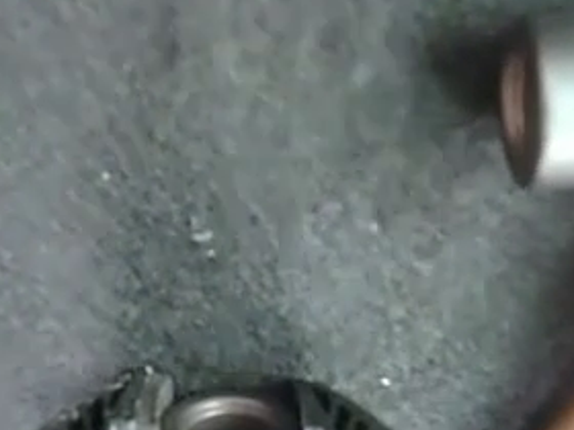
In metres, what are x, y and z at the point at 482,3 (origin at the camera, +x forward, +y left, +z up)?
(0.126, -0.026, 0.028)

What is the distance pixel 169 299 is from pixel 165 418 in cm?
1.8

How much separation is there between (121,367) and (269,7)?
56 mm

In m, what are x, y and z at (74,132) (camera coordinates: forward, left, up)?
(0.122, 0.028, 0.011)

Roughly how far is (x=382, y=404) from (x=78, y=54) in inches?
2.78

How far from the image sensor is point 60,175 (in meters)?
0.124

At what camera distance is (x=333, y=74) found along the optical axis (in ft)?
0.412

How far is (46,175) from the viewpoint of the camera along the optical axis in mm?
124

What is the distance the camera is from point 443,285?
14.0 centimetres

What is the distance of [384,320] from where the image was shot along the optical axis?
141mm

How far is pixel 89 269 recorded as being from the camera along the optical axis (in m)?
0.129

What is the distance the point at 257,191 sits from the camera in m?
0.130

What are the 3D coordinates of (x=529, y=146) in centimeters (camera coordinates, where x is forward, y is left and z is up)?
(12.2, -3.1, 0.9)

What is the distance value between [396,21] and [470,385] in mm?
59

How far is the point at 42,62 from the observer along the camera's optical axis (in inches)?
4.67

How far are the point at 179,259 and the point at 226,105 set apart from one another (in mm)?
23

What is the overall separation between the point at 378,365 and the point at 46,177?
0.189 ft

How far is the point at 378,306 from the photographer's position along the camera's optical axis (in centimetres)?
14.0
